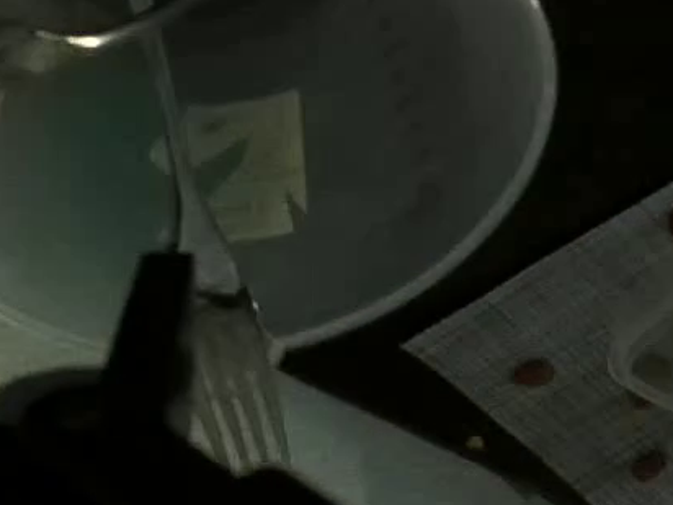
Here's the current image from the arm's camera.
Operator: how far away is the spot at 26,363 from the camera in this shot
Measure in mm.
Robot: 385 millimeters
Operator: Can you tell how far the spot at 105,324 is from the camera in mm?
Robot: 280 millimeters
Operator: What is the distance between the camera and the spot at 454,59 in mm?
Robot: 285 millimeters
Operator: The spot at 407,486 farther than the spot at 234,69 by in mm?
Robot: 153 millimeters
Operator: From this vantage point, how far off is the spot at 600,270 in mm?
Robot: 460 millimeters
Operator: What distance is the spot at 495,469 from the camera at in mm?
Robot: 548 millimeters
